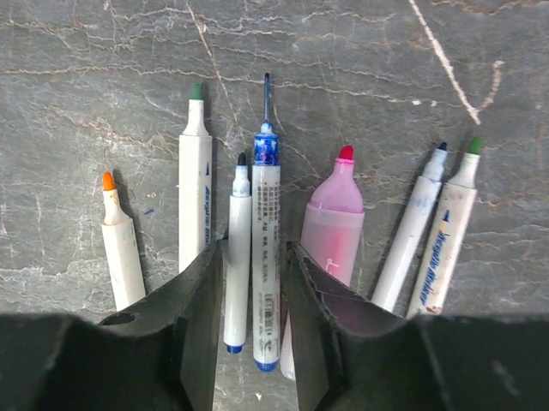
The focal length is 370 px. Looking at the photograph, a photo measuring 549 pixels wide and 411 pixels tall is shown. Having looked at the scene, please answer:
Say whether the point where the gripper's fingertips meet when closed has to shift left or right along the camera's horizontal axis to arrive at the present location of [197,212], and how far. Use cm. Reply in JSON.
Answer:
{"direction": "left", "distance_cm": 2.3}

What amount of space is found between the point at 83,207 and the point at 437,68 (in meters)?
0.15

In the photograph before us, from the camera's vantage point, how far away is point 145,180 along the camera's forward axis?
15.1cm

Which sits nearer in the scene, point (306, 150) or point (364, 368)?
point (364, 368)

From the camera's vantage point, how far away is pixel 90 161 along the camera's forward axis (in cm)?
14.8

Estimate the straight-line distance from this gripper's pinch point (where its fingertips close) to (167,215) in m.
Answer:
0.04

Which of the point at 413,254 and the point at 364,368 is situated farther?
the point at 413,254

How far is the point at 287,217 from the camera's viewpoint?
0.519 ft

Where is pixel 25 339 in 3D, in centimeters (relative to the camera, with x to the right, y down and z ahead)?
(-2.2, 1.2, 3.2)

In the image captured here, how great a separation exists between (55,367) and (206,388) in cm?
6.7

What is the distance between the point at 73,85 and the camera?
0.463ft

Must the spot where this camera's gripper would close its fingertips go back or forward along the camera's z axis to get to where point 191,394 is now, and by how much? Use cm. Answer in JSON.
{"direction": "back", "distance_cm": 7.9}

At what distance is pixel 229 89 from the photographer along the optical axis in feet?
0.48

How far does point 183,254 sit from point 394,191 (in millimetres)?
92

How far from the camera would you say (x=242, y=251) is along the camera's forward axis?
0.503 feet

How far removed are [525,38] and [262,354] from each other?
16.8 centimetres

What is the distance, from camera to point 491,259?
0.17 meters

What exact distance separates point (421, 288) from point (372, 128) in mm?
72

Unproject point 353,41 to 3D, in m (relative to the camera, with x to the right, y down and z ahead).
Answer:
(0.031, -0.064, 0.144)

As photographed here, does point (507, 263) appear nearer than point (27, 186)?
No

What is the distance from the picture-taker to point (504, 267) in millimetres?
170

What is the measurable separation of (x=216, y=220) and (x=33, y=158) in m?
0.08

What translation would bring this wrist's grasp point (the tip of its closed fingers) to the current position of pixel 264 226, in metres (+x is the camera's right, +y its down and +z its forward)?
(0.004, -0.009, 0.002)

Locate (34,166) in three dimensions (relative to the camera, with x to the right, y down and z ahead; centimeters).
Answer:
(-9.8, -1.6, 14.7)

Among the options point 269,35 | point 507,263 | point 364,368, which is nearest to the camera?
point 364,368

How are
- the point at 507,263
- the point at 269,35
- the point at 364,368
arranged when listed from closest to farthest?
the point at 364,368
the point at 269,35
the point at 507,263

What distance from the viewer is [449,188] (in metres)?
0.15
